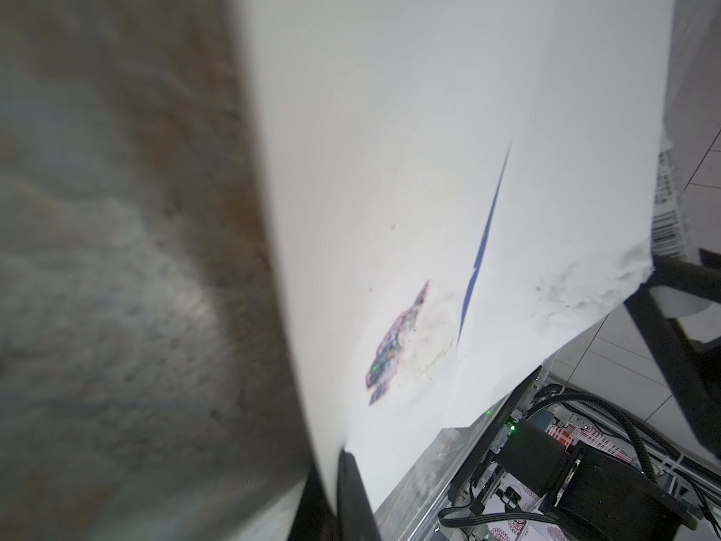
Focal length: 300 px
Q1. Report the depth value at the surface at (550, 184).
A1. 111mm

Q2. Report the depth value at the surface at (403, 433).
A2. 134mm

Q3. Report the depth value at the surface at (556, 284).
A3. 134mm

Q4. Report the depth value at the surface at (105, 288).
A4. 32mm

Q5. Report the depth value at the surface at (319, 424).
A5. 80mm

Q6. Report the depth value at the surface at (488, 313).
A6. 143mm

